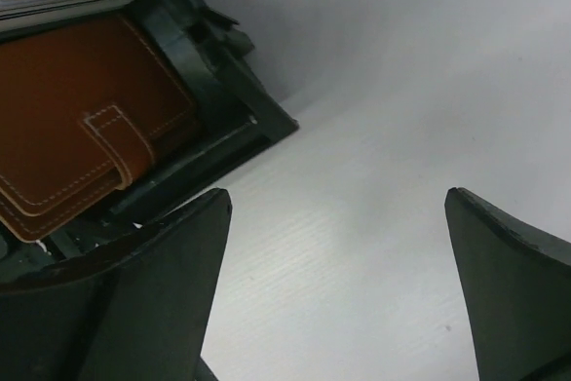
Question: Along the approach vector, what's the offset from the TCP to the wallet? [centimetres] Round it.
Answer: About 5 centimetres

Question: In which direction and by how much should the end effector translate sideways to align with the wallet? [centimetres] Round it.
Answer: Left: 12 centimetres

